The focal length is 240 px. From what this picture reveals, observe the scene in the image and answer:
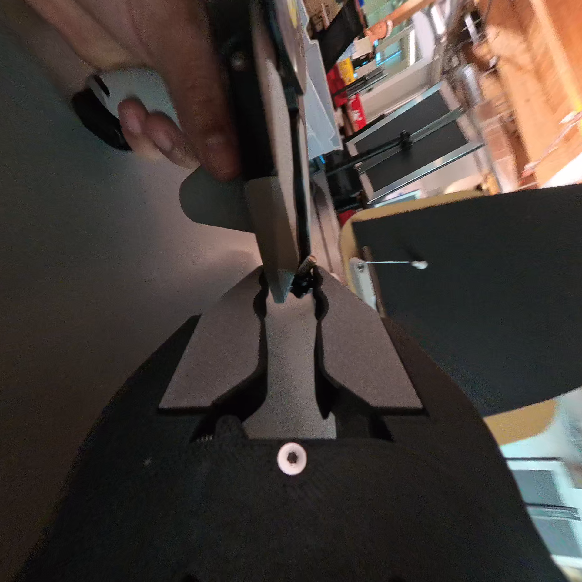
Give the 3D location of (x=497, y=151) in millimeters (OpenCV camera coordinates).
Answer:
(3656, -2475, 4321)

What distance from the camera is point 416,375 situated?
72 mm

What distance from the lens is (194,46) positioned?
9.1 cm

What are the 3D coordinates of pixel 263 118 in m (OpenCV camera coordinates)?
(-0.010, -0.062, 0.088)

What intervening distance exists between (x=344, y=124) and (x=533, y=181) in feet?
13.41

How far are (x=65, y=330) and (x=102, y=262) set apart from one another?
0.130 ft

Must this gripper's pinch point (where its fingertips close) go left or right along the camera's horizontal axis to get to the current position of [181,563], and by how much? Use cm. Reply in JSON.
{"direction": "left", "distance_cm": 1.6}

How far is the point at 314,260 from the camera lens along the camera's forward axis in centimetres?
13.5

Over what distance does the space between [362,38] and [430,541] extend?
573.3 centimetres

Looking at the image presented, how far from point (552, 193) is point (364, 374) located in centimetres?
50.4

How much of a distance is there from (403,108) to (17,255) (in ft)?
3.14

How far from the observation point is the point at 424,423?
2.37 inches

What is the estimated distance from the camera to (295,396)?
0.27 metres

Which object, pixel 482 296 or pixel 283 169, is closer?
pixel 283 169

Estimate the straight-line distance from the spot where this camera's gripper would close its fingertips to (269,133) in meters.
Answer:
0.08

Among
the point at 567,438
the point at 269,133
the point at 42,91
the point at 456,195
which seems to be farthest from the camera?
the point at 567,438

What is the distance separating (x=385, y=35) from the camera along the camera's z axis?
13.356 feet

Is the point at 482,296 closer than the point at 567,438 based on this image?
Yes

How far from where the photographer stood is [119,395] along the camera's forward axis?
0.07m

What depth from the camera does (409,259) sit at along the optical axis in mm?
326

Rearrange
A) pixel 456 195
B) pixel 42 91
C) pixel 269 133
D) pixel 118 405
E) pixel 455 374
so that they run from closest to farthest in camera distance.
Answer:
pixel 118 405 → pixel 269 133 → pixel 42 91 → pixel 455 374 → pixel 456 195

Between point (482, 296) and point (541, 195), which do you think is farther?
point (541, 195)

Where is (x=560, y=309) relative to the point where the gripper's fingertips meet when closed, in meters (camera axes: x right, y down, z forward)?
(0.382, 0.040, 0.193)

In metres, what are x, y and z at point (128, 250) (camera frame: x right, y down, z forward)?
(-0.099, -0.024, 0.148)

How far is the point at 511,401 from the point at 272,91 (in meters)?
0.43

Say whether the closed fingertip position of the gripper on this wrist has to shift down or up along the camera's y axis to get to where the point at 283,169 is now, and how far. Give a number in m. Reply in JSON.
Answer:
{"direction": "up", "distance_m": 0.038}

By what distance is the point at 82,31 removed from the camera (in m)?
0.11
